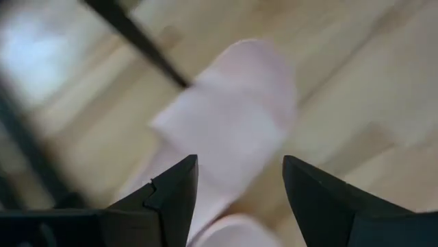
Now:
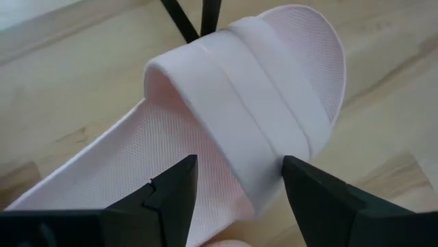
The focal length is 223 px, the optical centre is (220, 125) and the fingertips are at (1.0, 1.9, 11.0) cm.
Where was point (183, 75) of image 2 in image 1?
[175, 128]
